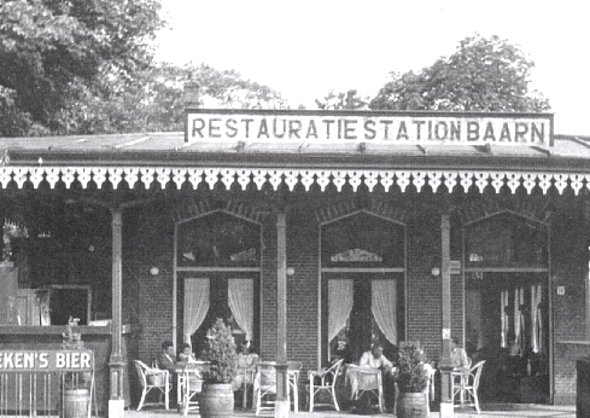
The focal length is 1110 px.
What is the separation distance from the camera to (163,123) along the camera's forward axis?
40.7m

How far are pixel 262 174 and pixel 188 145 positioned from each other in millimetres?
1579

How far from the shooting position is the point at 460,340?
60.3 ft

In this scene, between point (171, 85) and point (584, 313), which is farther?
point (171, 85)

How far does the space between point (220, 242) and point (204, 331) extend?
1.54 metres

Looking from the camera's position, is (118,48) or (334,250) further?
(118,48)

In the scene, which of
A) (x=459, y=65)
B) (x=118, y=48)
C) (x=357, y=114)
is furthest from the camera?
(x=459, y=65)

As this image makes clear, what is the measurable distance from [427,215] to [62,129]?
1357 cm

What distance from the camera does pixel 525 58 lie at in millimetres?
42171

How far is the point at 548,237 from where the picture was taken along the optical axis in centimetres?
1848

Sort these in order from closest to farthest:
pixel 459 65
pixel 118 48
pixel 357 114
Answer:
pixel 357 114
pixel 118 48
pixel 459 65

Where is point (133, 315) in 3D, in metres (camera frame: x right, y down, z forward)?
(-2.69, 1.78, 18.40)

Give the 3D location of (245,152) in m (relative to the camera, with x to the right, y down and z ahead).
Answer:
(-0.68, -0.77, 15.25)

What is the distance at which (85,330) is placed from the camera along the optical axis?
1594 centimetres

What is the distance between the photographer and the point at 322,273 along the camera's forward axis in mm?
18543

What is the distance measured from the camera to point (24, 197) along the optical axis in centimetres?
1743

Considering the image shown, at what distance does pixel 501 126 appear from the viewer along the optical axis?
1624 centimetres

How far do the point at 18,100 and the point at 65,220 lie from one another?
980cm

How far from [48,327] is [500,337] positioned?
308 inches

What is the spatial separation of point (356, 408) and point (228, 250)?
3.45m

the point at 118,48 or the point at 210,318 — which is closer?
the point at 210,318

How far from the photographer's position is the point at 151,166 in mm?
15292

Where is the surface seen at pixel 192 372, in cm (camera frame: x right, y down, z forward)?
(-158, 252, 1701)
